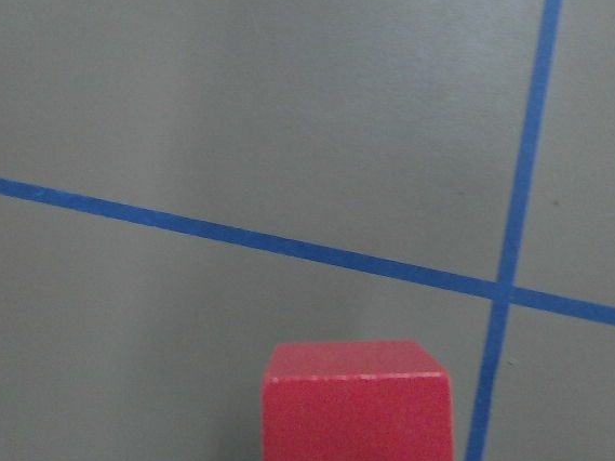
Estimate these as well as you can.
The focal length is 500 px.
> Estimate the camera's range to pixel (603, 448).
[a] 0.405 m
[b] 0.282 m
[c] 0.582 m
b
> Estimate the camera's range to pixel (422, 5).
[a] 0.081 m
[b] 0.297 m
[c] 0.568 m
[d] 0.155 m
b
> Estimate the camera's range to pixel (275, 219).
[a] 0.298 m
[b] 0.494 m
a
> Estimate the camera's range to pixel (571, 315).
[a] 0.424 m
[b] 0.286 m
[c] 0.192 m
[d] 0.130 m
b
